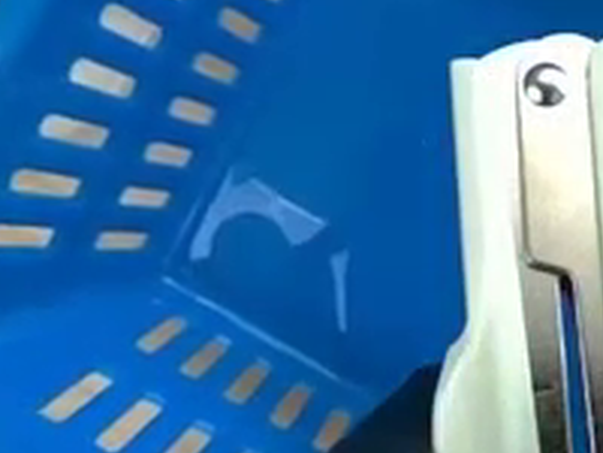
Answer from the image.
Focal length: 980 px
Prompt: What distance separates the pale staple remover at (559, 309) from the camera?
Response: 94 mm.

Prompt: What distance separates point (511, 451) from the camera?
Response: 89 mm.

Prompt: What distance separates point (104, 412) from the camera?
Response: 124 mm.

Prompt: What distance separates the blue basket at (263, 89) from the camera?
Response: 154 mm.

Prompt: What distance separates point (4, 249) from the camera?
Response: 122 mm.

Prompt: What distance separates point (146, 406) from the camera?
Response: 129 mm.

